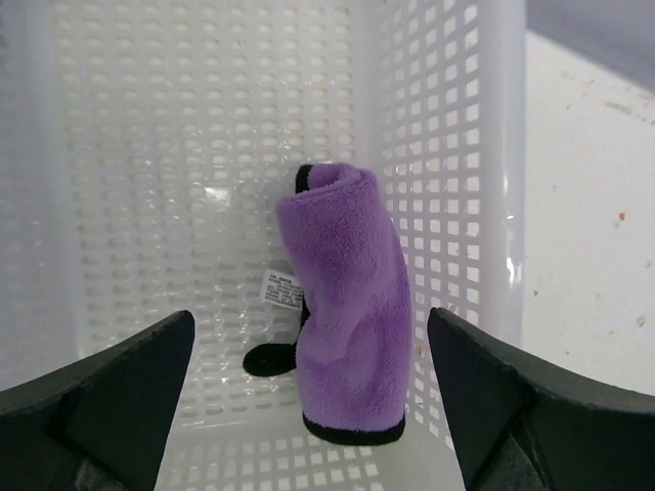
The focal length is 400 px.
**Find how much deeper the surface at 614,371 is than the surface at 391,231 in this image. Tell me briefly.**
Approximately 0.104 m.

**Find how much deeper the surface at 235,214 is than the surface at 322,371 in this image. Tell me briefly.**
Approximately 0.033 m.

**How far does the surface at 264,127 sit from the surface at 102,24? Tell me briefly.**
That's roughly 0.103 m.

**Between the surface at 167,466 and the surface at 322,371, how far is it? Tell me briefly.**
About 0.114 m.

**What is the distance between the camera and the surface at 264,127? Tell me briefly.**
0.242 m or so.

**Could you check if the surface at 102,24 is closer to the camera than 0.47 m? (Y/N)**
Y

